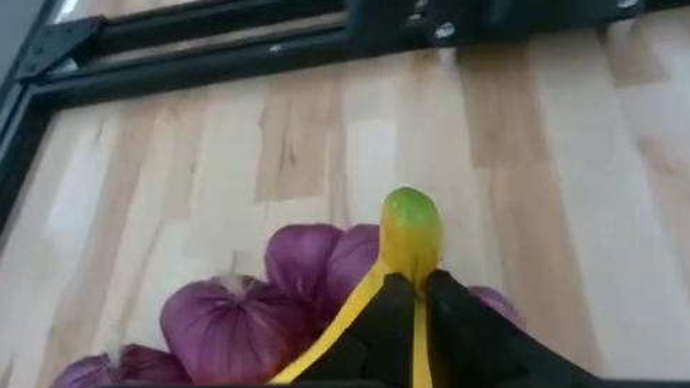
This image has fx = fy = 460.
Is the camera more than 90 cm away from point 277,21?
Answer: No
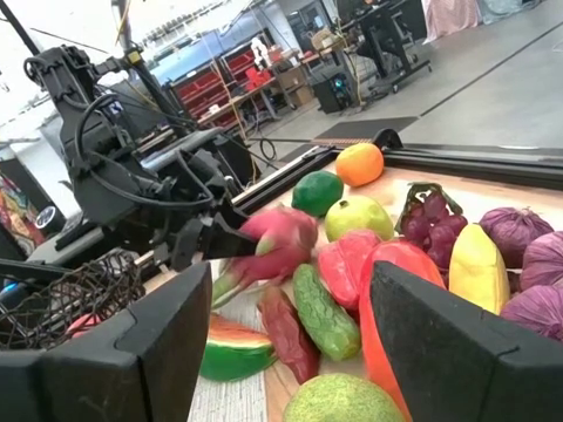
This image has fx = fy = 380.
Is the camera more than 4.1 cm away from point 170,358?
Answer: Yes
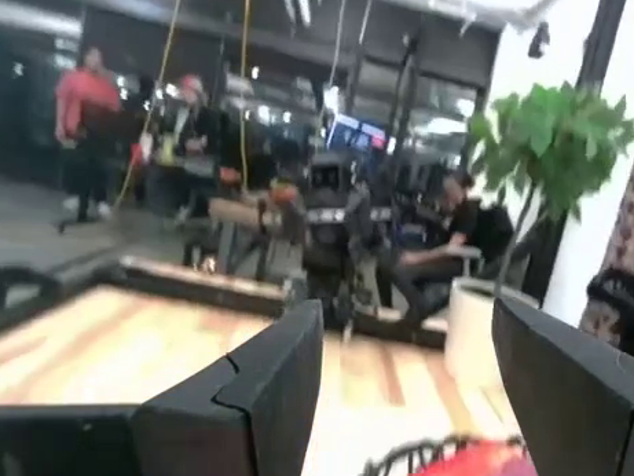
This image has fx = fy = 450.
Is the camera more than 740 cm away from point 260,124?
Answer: No
